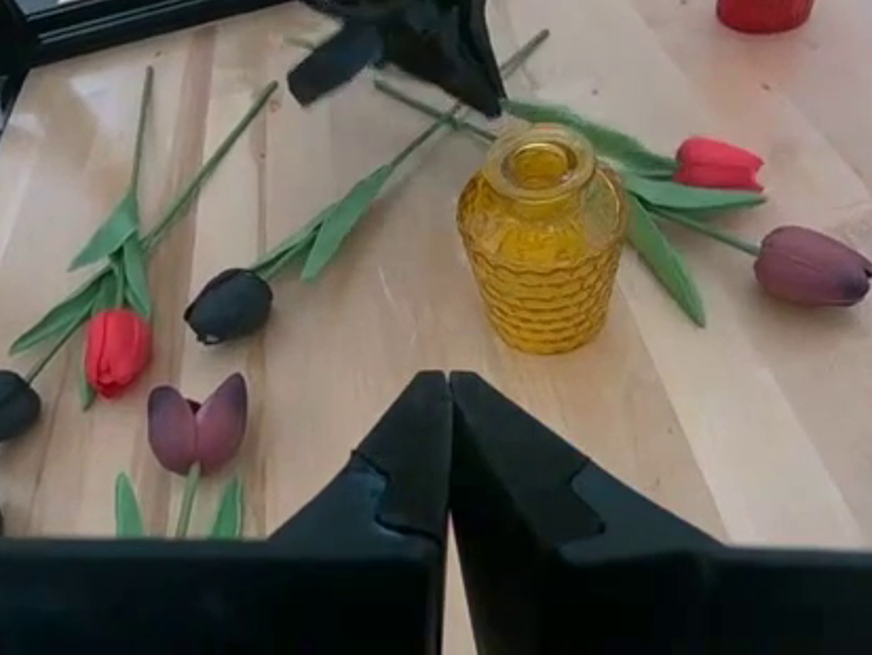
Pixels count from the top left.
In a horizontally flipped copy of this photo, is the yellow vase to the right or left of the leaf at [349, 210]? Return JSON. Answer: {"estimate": "left"}
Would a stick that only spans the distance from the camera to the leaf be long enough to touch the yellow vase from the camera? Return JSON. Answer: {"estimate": "yes"}
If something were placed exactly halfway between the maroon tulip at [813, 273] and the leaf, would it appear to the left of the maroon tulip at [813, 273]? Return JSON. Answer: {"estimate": "yes"}
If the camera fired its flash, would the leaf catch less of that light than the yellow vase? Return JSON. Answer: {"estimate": "yes"}
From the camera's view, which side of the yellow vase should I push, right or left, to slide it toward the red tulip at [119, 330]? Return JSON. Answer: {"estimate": "right"}
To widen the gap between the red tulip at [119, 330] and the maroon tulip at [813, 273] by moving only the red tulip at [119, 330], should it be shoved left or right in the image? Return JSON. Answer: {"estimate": "left"}
